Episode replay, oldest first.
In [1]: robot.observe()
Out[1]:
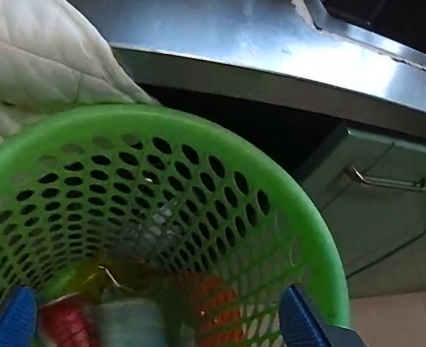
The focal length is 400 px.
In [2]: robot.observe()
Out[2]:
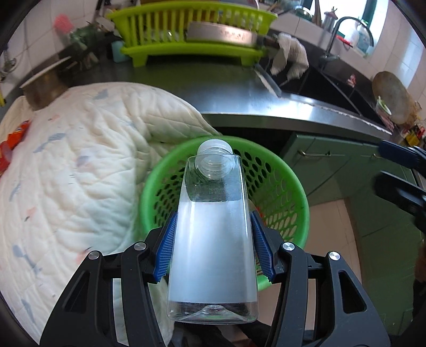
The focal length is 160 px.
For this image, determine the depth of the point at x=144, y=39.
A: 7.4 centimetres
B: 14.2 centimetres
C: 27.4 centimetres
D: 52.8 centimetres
C: 27.4 centimetres
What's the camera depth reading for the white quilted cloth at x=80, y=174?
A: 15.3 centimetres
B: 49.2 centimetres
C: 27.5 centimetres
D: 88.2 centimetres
A: 15.3 centimetres
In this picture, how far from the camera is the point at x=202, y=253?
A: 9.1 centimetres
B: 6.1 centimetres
A: 9.1 centimetres
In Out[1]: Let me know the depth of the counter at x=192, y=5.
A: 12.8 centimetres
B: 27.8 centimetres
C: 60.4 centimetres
B: 27.8 centimetres
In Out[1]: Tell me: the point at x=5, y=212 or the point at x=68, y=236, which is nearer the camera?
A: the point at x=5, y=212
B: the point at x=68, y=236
A: the point at x=5, y=212
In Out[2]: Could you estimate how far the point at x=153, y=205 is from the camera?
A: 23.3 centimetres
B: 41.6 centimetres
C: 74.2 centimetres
A: 23.3 centimetres
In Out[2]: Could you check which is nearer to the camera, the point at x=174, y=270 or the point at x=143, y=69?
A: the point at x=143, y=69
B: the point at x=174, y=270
B: the point at x=174, y=270
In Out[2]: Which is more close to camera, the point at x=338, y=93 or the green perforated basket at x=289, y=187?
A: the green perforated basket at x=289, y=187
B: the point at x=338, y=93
A: the green perforated basket at x=289, y=187
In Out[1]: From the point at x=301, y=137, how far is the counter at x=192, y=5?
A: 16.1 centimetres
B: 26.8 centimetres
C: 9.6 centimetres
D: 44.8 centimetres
A: 16.1 centimetres
